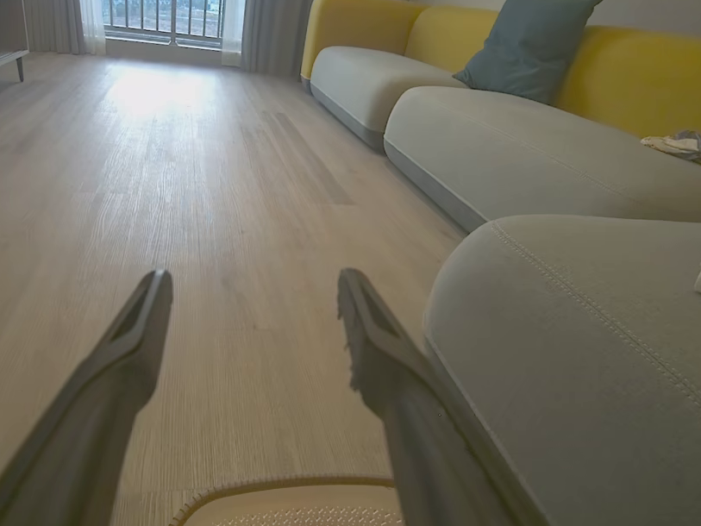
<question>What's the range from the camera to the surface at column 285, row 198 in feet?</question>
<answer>The surface at column 285, row 198 sits about 4.5 feet away.</answer>
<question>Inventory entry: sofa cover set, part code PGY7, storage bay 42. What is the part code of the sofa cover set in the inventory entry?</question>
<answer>PGY7</answer>
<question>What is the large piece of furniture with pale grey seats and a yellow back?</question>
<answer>A sofa</answer>
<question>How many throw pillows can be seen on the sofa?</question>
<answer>There is one throw pillow on the sofa.</answer>
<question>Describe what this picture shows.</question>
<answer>A low view past two gripper fingers shows a living room with a wooden floor, a grey and yellow sofa on the right, and a bright window with curtains at the far end.</answer>
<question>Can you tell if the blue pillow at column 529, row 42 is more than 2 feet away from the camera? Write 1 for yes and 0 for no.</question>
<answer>1</answer>
